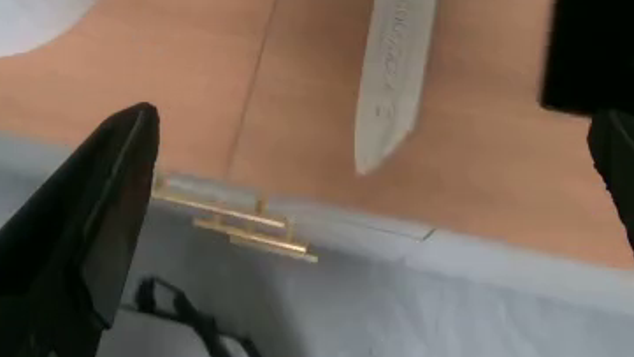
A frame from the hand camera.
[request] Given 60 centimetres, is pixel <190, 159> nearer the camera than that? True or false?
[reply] True
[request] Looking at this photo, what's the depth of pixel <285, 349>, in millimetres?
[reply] 784 millimetres
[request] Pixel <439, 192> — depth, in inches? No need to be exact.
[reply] 14 inches
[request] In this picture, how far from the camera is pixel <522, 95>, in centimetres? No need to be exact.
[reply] 37 centimetres
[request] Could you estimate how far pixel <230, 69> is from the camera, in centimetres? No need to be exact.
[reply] 39 centimetres
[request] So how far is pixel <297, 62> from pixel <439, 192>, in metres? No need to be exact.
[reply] 0.13 metres
